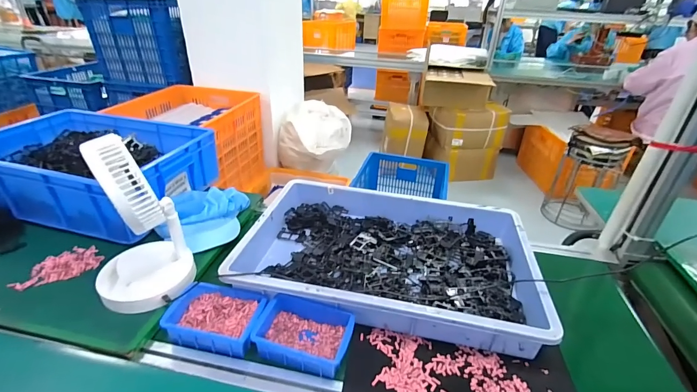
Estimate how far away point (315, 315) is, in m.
0.551
